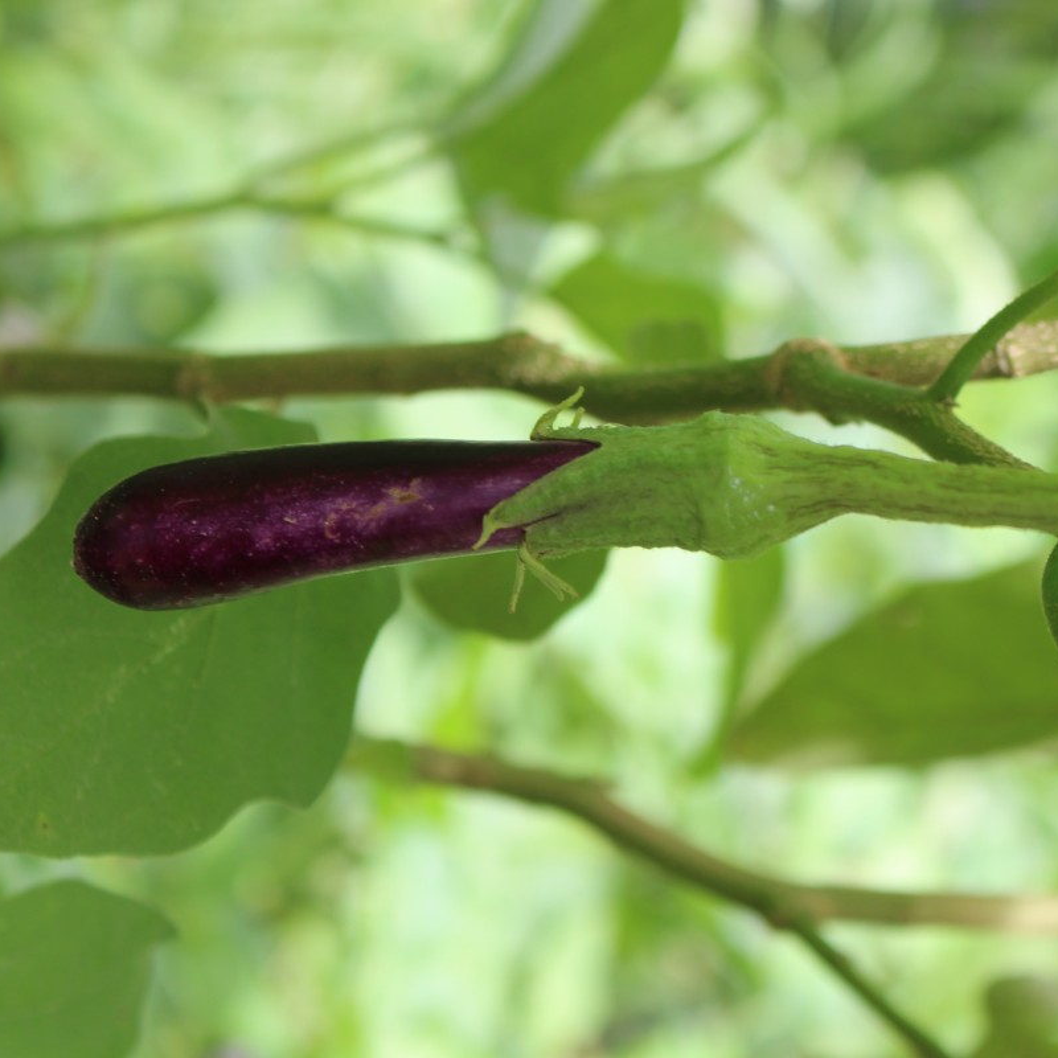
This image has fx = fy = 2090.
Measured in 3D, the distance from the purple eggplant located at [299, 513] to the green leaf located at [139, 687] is 9 cm.
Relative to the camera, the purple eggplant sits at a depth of 30 cm.
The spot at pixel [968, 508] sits 29 cm from the camera.
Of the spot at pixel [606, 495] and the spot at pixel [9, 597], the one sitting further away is the spot at pixel [9, 597].
